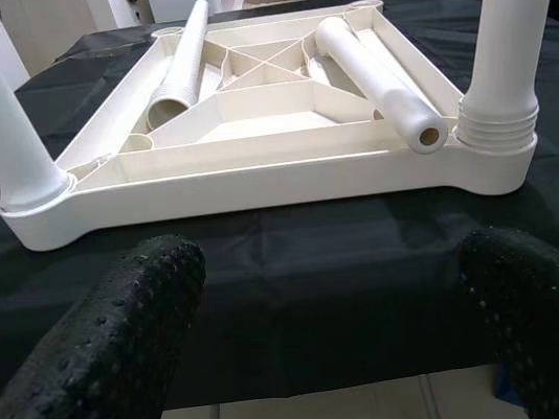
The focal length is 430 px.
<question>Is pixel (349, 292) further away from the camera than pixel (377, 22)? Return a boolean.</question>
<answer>False</answer>
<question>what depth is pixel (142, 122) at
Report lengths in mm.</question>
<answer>419</answer>
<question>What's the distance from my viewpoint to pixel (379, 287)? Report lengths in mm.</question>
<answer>264</answer>
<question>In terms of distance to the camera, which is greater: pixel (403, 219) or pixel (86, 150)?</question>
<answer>pixel (86, 150)</answer>
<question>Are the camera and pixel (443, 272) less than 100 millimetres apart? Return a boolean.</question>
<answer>False</answer>
